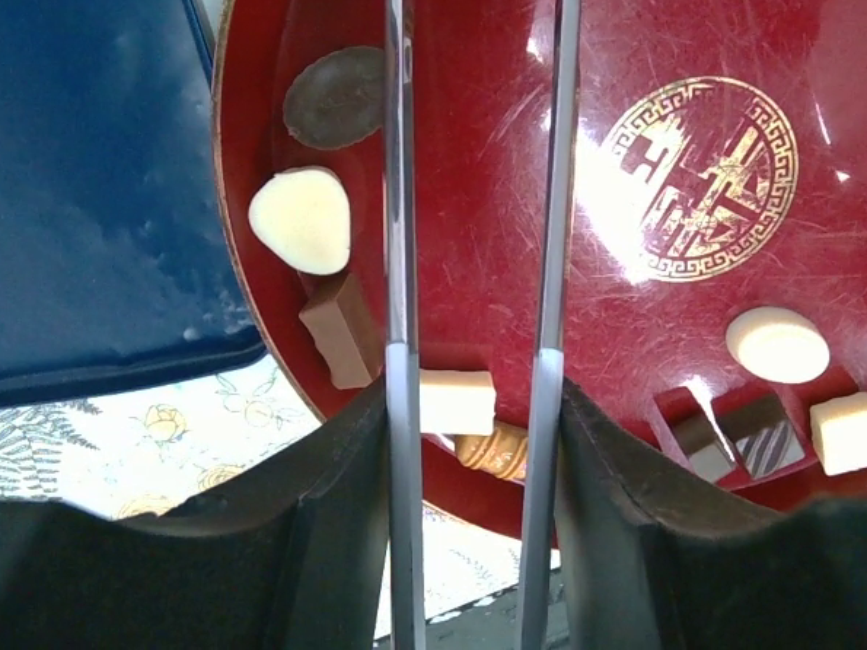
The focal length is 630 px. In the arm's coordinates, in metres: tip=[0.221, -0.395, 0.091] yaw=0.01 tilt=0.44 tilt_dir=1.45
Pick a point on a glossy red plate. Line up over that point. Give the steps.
Glossy red plate: pixel (835, 165)
Spot straight below the gripper: (466, 265)
Gap right in the picture ≈ 0.124 m
Gap up in the picture ≈ 0.035 m
Picture right, in the arm's axes = (cos(yaw), sin(yaw)) = (cos(0.01), sin(0.01)) = (1.000, 0.010)
Picture up, in the arm's axes = (-sin(yaw), cos(yaw)) = (-0.010, 1.000)
Move = gap right * picture right + gap up * picture up = 0.124 * (1.000, 0.010) + 0.035 * (-0.010, 1.000) = (0.124, 0.036) m
New position = tip + move = (0.221, -0.395) + (0.124, 0.036) = (0.345, -0.359) m
Distance to move = sqrt(0.124^2 + 0.036^2) = 0.129 m
Already lined up (within 0.02 m)? 0.129 >= 0.02, so no
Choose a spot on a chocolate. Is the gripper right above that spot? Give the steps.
Chocolate: pixel (338, 321)
Spot straight below the gripper: (466, 265)
Gap right in the picture ≈ -0.043 m
Gap up in the picture ≈ -0.012 m
Picture right, in the arm's axes = (cos(yaw), sin(yaw)) = (cos(0.01), sin(0.01)) = (1.000, 0.010)
Picture up, in the arm's axes = (-sin(yaw), cos(yaw)) = (-0.010, 1.000)
Move = gap right * picture right + gap up * picture up = -0.043 * (1.000, 0.010) + (-0.012) * (-0.010, 1.000) = (-0.043, -0.012) m
New position = tip + move = (0.221, -0.395) + (-0.043, -0.012) = (0.178, -0.407) m
Distance to move = sqrt((-0.043)^2 + (-0.012)^2) = 0.045 m
Lined up (within 0.02 m)? 0.045 >= 0.02, so no
